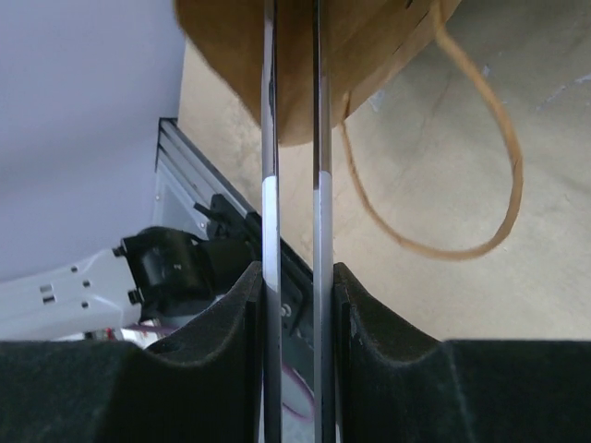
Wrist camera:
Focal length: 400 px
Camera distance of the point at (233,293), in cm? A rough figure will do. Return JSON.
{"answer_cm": 11}

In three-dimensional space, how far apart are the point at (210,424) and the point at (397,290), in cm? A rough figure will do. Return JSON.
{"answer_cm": 28}

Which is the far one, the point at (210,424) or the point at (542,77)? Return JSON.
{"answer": "point at (542,77)"}

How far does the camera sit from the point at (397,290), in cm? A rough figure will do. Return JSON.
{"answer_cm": 32}

